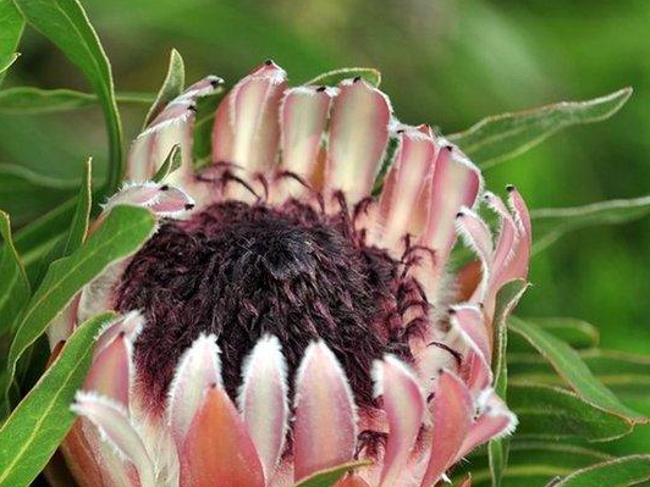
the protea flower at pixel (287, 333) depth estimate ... 0.36 m.
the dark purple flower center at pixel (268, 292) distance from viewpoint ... 0.37 m.
